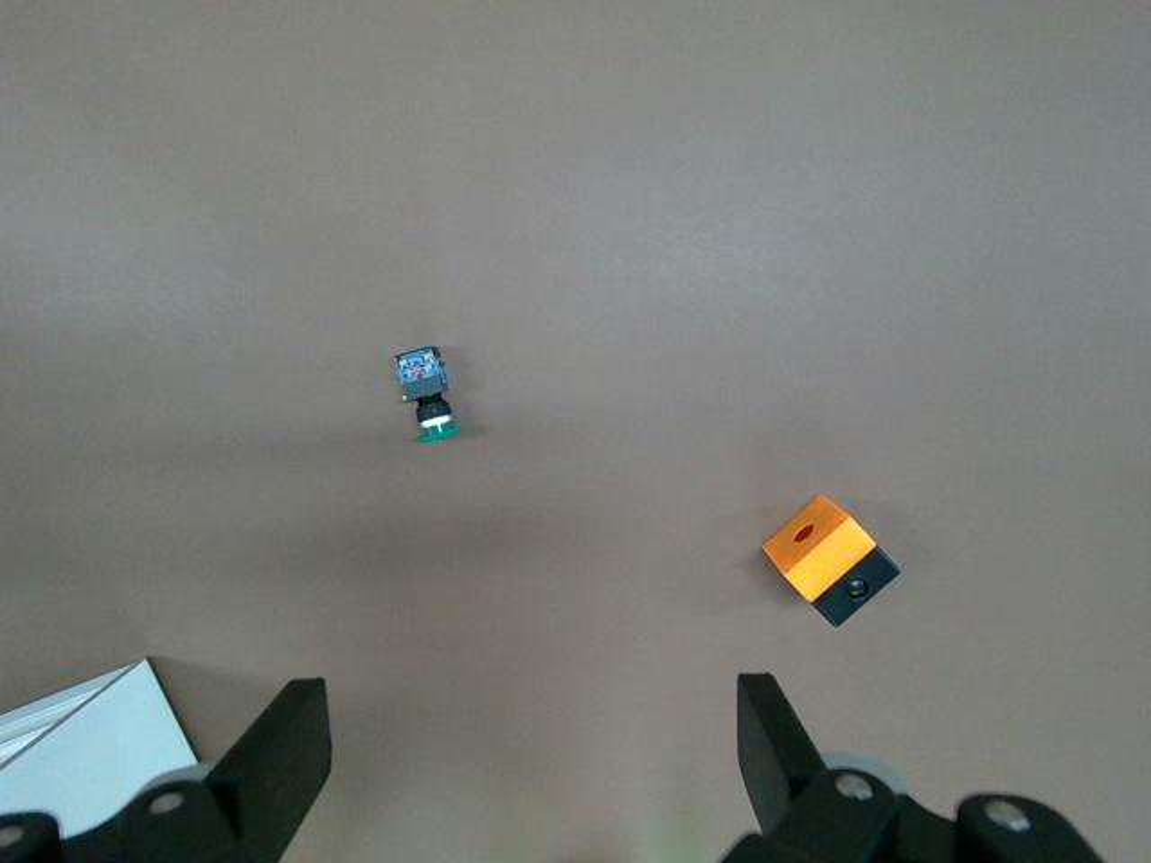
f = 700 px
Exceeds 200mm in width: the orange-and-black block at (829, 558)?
No.
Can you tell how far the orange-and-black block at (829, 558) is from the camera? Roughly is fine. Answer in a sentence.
The orange-and-black block at (829, 558) has a depth from the camera of 560mm.
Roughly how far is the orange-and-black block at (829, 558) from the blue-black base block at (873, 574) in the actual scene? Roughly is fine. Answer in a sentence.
A straight line from the orange-and-black block at (829, 558) to the blue-black base block at (873, 574) would be 39mm long.
